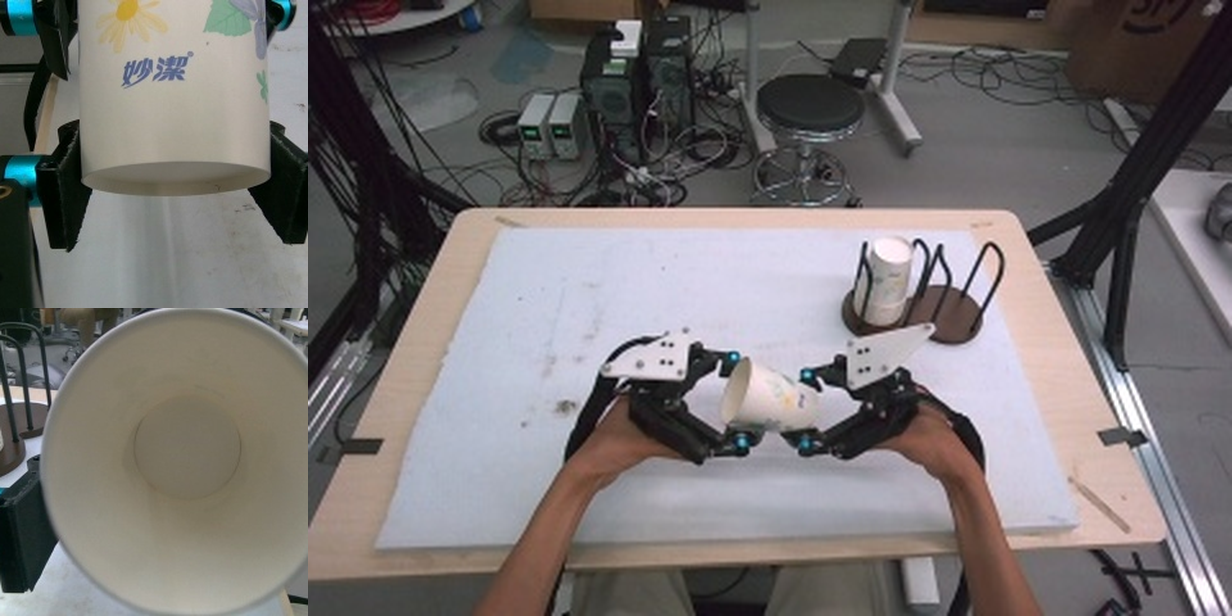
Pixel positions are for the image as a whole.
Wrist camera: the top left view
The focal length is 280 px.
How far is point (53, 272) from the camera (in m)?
0.18
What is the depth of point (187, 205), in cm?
21.6
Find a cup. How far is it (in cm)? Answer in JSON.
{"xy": [172, 96], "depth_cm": 6.9}
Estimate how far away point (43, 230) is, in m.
0.20
